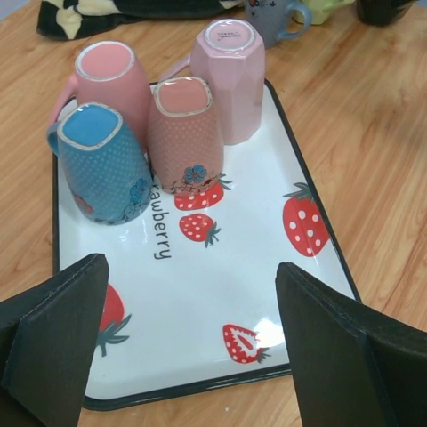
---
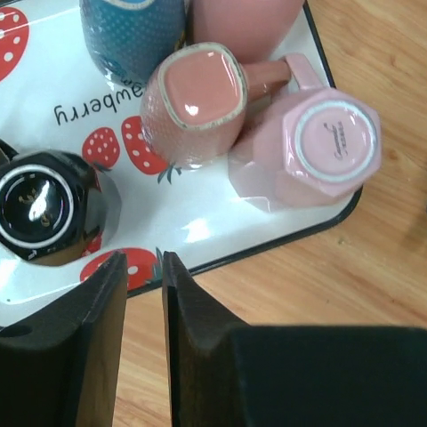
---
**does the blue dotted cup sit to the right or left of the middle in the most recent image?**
Left

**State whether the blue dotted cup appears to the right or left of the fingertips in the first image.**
Left

